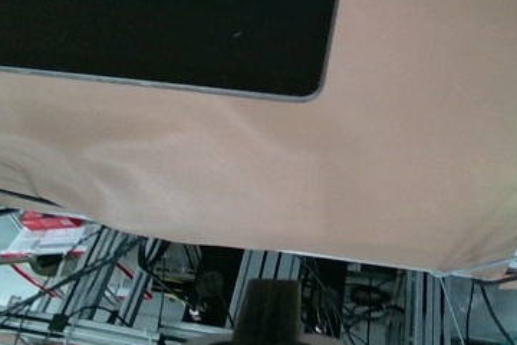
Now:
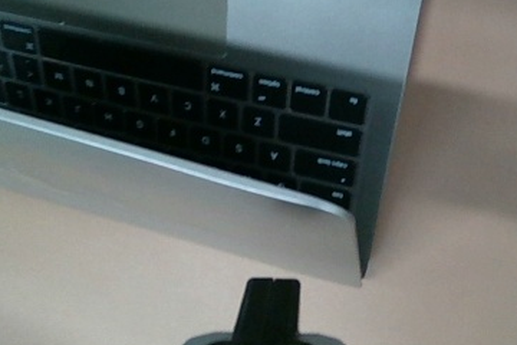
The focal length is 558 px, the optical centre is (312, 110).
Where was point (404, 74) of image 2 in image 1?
out of view
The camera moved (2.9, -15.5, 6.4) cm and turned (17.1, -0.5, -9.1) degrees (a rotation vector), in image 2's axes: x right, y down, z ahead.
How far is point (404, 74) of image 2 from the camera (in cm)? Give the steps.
Match in image 1: out of view, so can't triangulate
Depth ~ 24.5 cm
